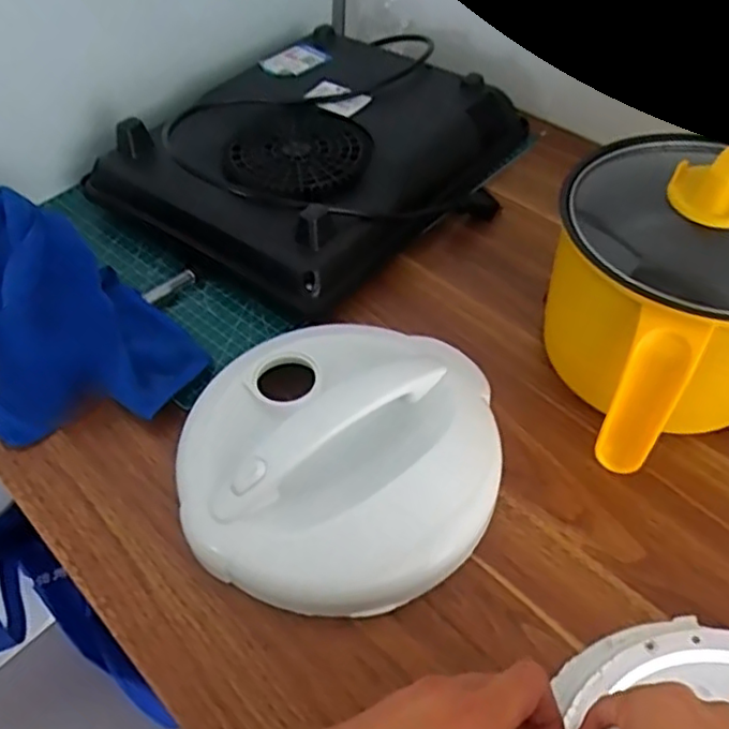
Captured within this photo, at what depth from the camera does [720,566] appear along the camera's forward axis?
1.294ft

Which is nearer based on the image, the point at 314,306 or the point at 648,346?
the point at 648,346

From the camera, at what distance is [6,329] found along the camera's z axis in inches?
19.02

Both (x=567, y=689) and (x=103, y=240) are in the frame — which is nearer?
(x=567, y=689)

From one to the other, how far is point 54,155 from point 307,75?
0.305m

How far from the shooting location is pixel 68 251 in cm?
49.3

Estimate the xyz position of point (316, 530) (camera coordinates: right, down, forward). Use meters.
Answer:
(-0.027, 0.093, 0.381)

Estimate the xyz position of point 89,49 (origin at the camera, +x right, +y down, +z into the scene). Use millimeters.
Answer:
(-310, -355, 765)

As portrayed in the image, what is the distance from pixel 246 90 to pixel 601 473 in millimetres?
463

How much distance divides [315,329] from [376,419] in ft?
0.309

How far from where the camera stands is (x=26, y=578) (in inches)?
35.16

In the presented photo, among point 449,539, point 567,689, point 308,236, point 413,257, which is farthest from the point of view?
point 413,257

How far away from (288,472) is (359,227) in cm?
23.0

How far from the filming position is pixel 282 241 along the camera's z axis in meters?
0.526

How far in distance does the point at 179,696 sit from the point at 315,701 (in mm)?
71

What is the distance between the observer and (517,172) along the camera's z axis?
0.662m

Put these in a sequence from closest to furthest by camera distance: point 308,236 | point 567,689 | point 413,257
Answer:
point 567,689 < point 308,236 < point 413,257

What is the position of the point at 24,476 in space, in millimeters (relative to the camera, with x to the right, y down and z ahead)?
(-224, 74, 448)

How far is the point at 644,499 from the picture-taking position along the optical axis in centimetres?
42.3

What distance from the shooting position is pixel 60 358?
1.575 ft

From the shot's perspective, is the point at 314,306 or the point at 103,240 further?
the point at 103,240

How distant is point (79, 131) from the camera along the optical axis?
77.2 cm

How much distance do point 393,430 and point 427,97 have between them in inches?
14.26
